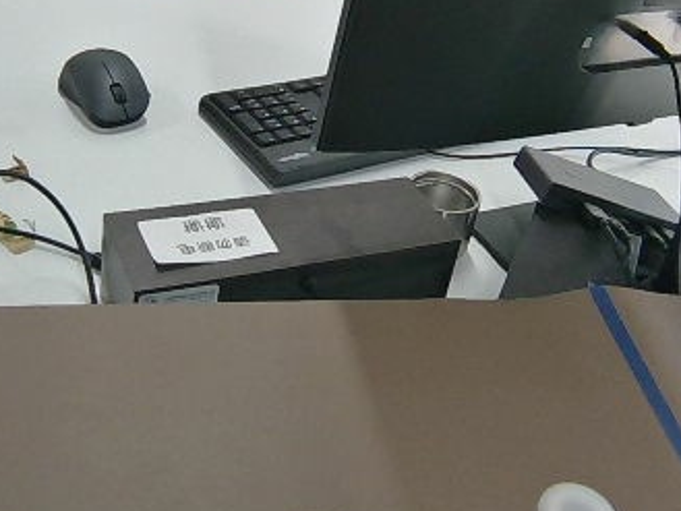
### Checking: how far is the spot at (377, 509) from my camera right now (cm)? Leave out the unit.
42.3

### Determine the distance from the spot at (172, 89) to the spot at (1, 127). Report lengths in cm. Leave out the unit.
16.6

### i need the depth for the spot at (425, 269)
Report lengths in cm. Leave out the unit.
65.3

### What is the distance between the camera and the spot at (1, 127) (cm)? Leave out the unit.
79.5

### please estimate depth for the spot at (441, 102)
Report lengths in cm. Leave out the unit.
59.4

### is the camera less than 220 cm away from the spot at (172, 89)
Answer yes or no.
yes

